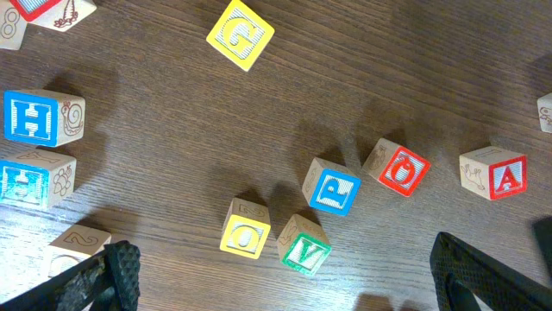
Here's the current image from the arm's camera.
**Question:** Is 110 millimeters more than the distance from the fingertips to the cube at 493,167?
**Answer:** No

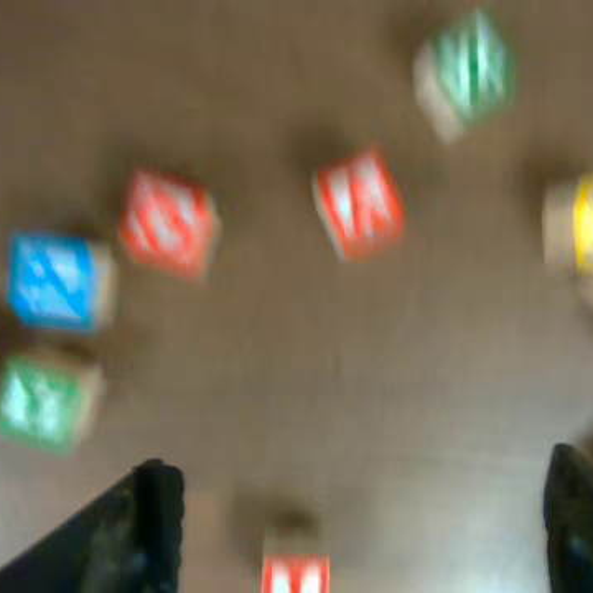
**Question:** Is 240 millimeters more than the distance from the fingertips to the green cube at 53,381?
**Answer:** Yes

